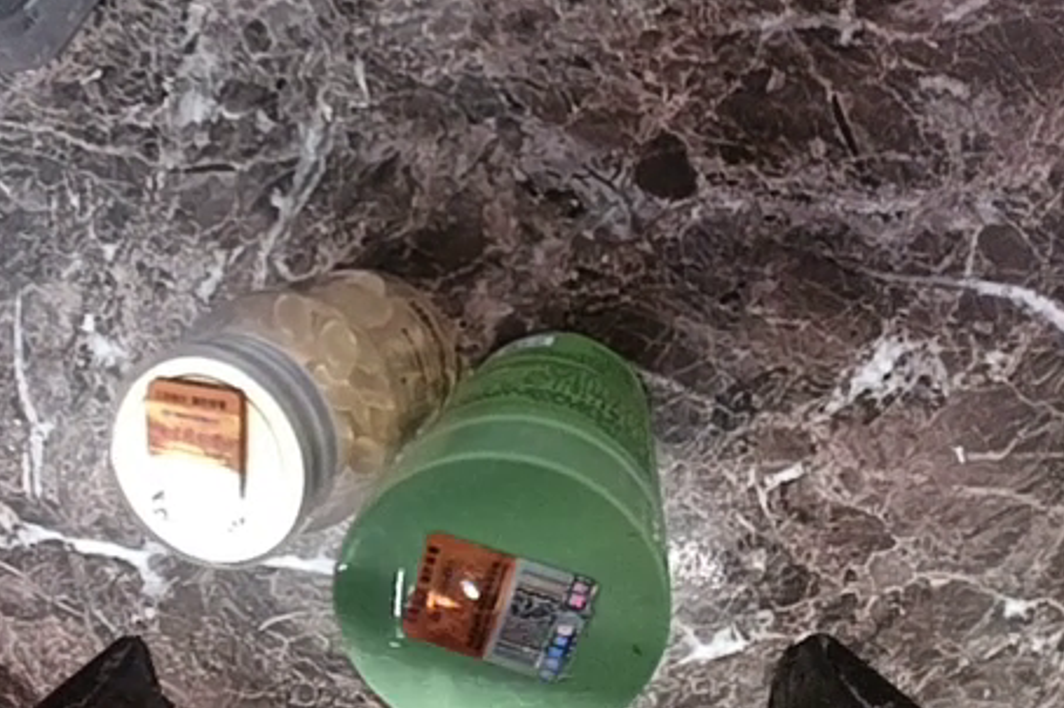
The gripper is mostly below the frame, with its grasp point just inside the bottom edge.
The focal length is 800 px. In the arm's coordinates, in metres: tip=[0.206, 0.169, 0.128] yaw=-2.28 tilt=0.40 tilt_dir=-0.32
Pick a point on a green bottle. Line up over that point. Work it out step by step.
Green bottle: pixel (505, 561)
Where the gripper would land: (487, 641)
Gap right in the picture: about 0.002 m
Gap up in the picture: about 0.013 m
Picture right, in the arm's axes = (cos(yaw), sin(yaw)) = (cos(-2.28), sin(-2.28)) = (-0.651, -0.759)
Picture up, in the arm's axes = (-sin(yaw), cos(yaw)) = (0.759, -0.651)
Move = gap right * picture right + gap up * picture up = 0.002 * (-0.651, -0.759) + 0.013 * (0.759, -0.651) = (0.009, -0.010) m
New position = tip + move = (0.206, 0.169) + (0.009, -0.010) = (0.215, 0.159) m
Length of the move = sqrt(0.009^2 + (-0.010)^2) = 0.013 m
Already lined up (within 0.02 m)? 0.013 < 0.02, so yes
